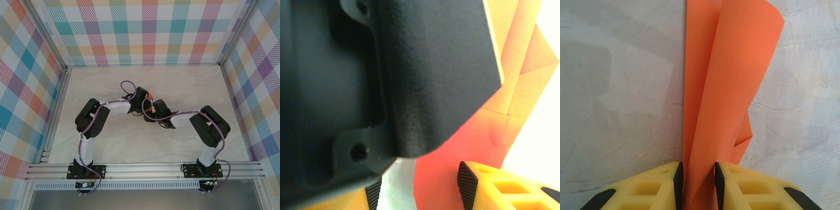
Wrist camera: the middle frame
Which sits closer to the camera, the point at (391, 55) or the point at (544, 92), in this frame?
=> Should be the point at (391, 55).
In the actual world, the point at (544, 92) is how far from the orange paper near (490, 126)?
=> Estimated: 35 millimeters.
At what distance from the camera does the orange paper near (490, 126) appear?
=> Somewhere near 97 millimeters.
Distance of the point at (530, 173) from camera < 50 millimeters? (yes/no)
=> no
